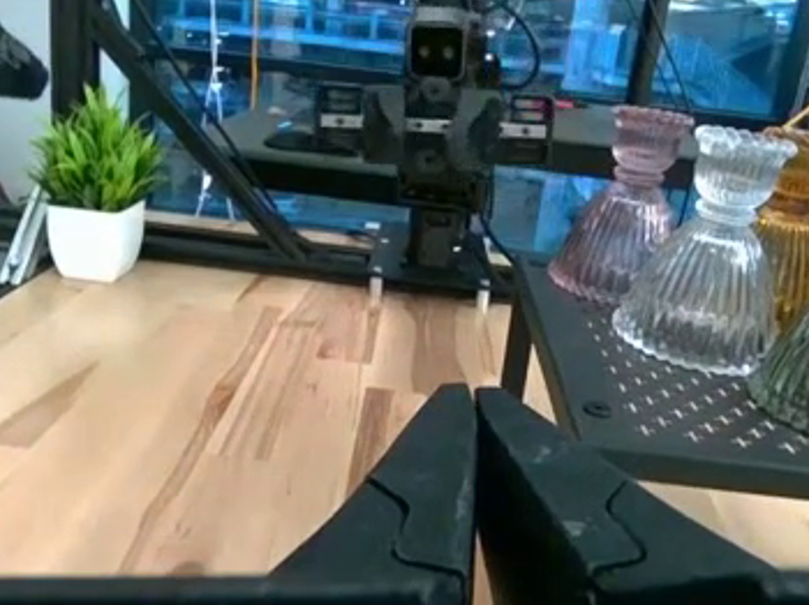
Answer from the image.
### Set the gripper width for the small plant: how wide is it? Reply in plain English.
Approximately 10.0 cm.

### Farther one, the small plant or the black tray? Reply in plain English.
The small plant is more distant.

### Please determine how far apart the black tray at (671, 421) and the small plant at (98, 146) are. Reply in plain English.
About 57.3 cm.

